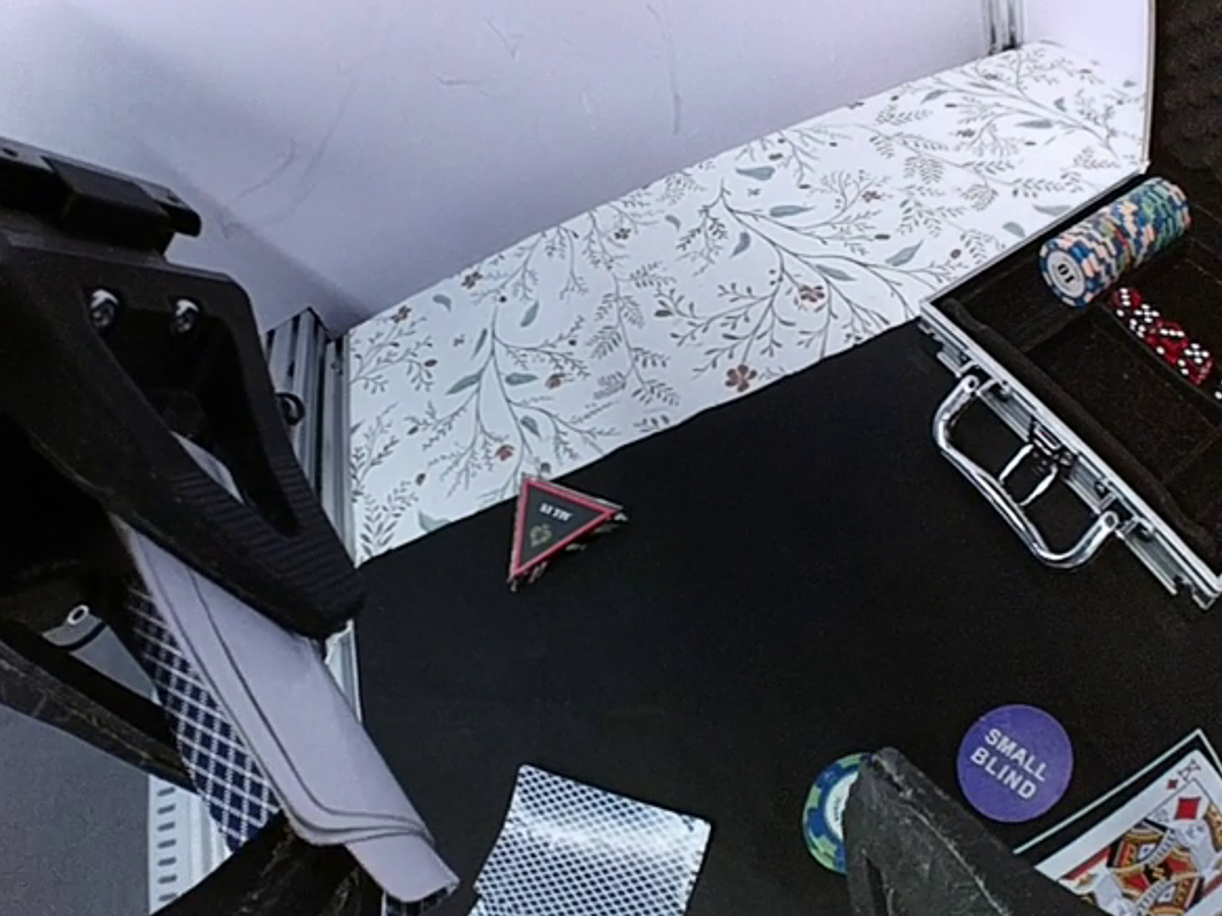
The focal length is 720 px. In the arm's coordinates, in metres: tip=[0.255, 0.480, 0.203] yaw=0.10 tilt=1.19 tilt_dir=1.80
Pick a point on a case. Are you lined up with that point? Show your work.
Case: pixel (1168, 468)
Where the gripper would land if lowered straight down: (771, 885)
Error right in the image ≈ 0.208 m
Error up in the image ≈ 0.129 m
Image right, in the arm's axes = (cos(yaw), sin(yaw)) = (cos(0.10), sin(0.10)) = (0.995, 0.100)
Image up, in the arm's axes = (-sin(yaw), cos(yaw)) = (-0.100, 0.995)
Move = error right × image right + error up × image up = 0.208 × (0.995, 0.100) + 0.129 × (-0.100, 0.995) = (0.194, 0.149) m
Goal = tip + move = (0.255, 0.480) + (0.194, 0.149) = (0.449, 0.629) m
Length of the move = √(0.194² + 0.149²) = 0.245 m
Lined up (within 0.02 m)? 0.245 ≥ 0.02, so no
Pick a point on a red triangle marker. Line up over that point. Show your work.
Red triangle marker: pixel (556, 518)
Where the gripper would land if lowered straight down: (771, 885)
Error right in the image ≈ -0.085 m
Error up in the image ≈ 0.183 m
Image right, in the arm's axes = (cos(yaw), sin(yaw)) = (cos(0.10), sin(0.10)) = (0.995, 0.100)
Image up, in the arm's axes = (-sin(yaw), cos(yaw)) = (-0.100, 0.995)
Move = error right × image right + error up × image up = -0.085 × (0.995, 0.100) + 0.183 × (-0.100, 0.995) = (-0.103, 0.174) m
Goal = tip + move = (0.255, 0.480) + (-0.103, 0.174) = (0.152, 0.654) m
Length of the move = √((-0.103)² + 0.174²) = 0.202 m
Lined up already (within 0.02 m)? 0.202 ≥ 0.02, so no
